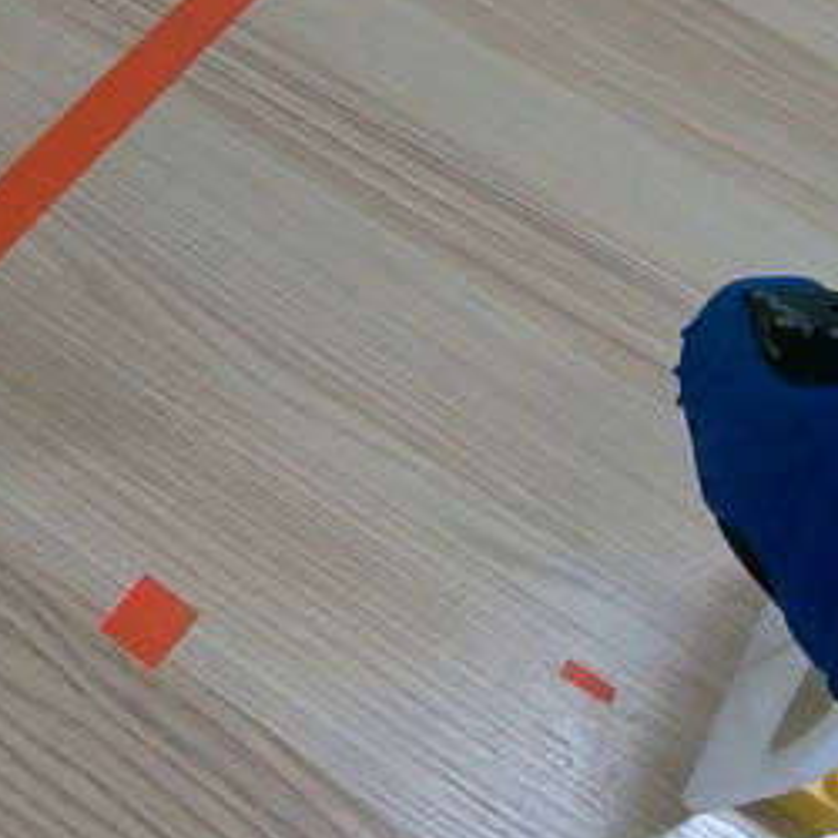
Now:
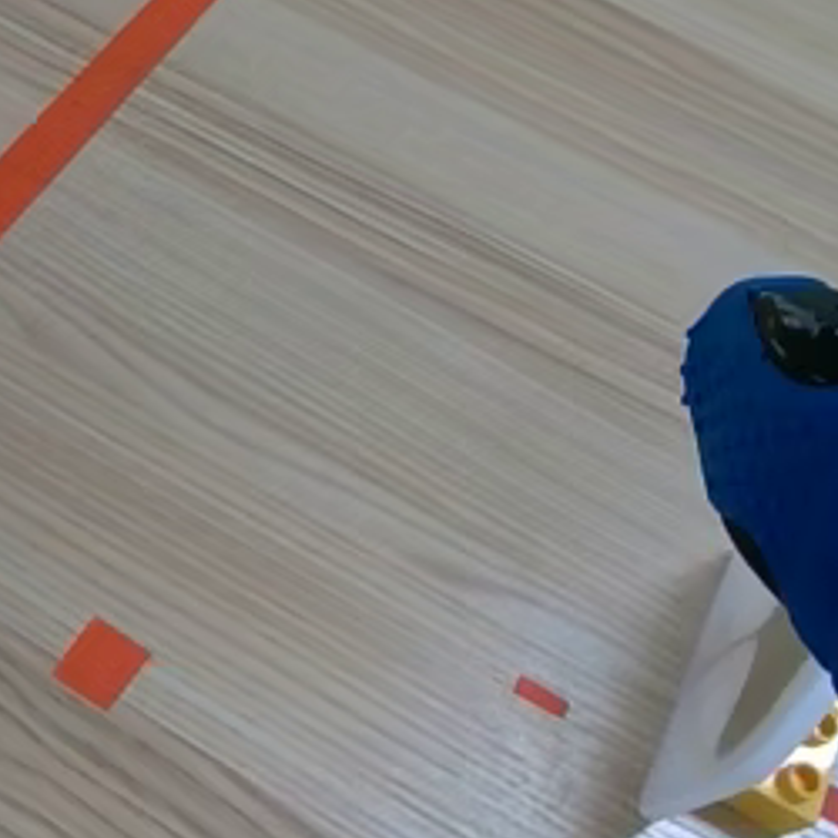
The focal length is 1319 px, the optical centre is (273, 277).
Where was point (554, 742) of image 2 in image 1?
[600, 728]
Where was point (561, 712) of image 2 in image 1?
[608, 698]
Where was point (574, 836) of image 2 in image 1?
[616, 823]
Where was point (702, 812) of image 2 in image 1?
[747, 808]
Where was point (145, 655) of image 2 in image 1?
[194, 616]
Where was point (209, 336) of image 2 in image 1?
[271, 301]
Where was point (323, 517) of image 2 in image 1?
[377, 489]
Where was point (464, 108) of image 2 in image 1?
[537, 84]
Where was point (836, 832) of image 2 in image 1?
out of view
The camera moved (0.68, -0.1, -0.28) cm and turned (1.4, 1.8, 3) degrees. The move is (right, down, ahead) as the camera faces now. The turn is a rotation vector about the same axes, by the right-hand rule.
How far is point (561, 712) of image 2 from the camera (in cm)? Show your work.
In image 1: (608, 698)
Lens distortion: small
Corrected for the turn = (608, 698) rotated by (-1.4, -1.8, -3) degrees = (589, 713)
Shift in x = 589 - 561 = 28 px
Pixels from centre = 589 - 273 = 316 px
Depth = (focal length × move right - pixels from centre × move ahead) / shift = (1319 × 0.68 - 316 × (-0.28)) / 28 = (896.92 - (-88.48)) / 28 = 985.4 / 28 = 35.2 cm
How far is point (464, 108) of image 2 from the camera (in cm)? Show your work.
In image 1: (537, 84)
Lens distortion: small
Corrected for the turn = (537, 84) rotated by (-1.4, -1.8, -3) degrees = (484, 105)
Shift in x = 484 - 464 = 20 px
Pixels from centre = 484 - 273 = 211 px
Depth = (focal length × move right - pixels from centre × move ahead) / shift = (1319 × 0.68 - 211 × (-0.28)) / 20 = (896.92 - (-59.08)) / 20 = 956 / 20 = 47.8 cm
